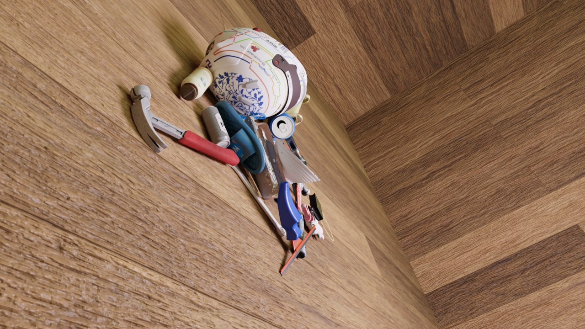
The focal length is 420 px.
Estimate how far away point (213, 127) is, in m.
1.008
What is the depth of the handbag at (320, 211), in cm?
133.8
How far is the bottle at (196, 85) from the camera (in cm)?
104.9
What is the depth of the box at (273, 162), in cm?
112.1
